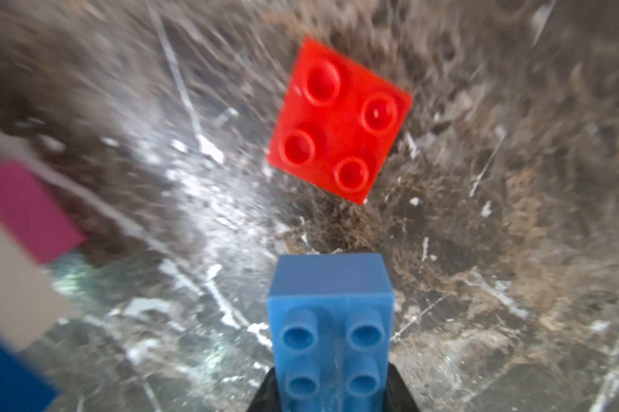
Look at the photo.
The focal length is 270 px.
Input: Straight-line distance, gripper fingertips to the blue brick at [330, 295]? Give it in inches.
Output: It measures 1.8 inches.
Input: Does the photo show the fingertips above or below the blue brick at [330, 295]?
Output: The fingertips appear below the blue brick at [330, 295] in the photo.
